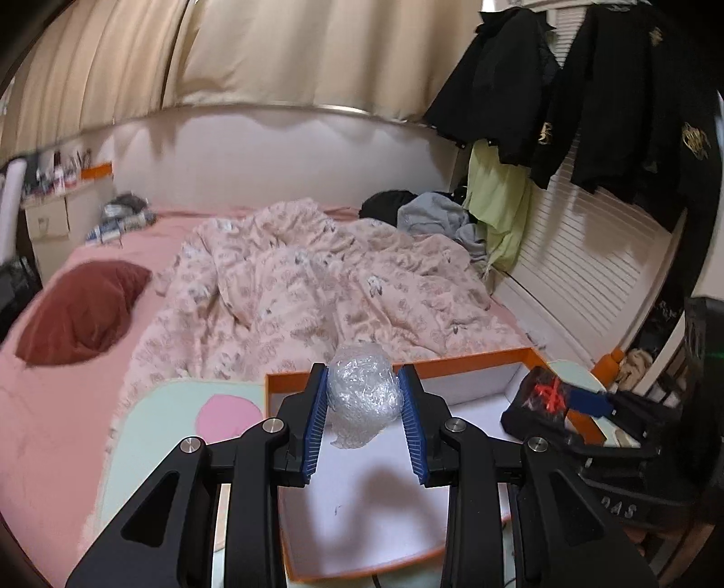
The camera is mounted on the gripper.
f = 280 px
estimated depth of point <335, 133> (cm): 112
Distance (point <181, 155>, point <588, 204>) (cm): 168
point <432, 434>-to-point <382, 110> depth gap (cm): 98
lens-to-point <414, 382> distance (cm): 11
